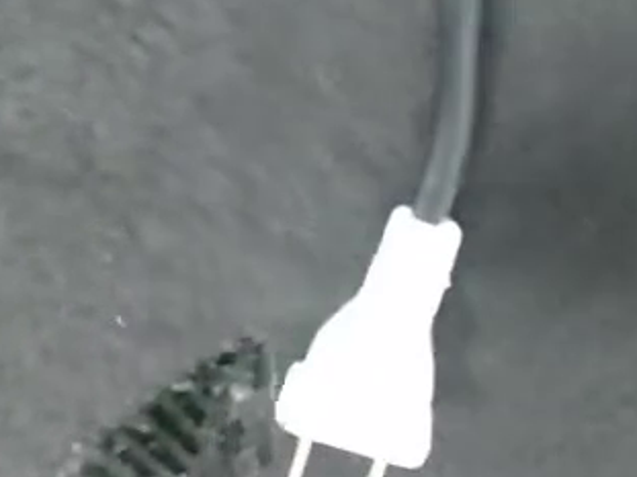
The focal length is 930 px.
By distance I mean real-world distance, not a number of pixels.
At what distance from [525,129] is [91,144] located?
0.200ft

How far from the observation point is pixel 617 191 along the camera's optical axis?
13.0cm

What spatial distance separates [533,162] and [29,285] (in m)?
0.08

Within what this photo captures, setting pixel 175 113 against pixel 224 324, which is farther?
pixel 224 324

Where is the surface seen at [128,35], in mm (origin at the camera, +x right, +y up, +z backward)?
(-25, 27, -123)

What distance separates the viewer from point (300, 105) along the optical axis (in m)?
0.13

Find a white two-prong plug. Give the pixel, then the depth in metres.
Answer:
(369, 357), 0.137 metres

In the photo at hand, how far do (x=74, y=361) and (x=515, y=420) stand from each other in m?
0.08

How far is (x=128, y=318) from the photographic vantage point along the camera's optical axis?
6.01 inches

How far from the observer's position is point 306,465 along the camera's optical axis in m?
0.17

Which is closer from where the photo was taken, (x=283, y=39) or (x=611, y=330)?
(x=283, y=39)

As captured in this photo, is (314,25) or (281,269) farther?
(281,269)

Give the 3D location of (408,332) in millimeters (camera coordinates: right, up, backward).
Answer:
(13, -14, -138)

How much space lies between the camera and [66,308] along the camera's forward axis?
153 mm

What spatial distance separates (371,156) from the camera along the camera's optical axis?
13.0 centimetres

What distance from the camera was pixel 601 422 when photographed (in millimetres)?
157

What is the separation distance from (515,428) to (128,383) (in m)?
0.07

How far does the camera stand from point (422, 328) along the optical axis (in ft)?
0.46
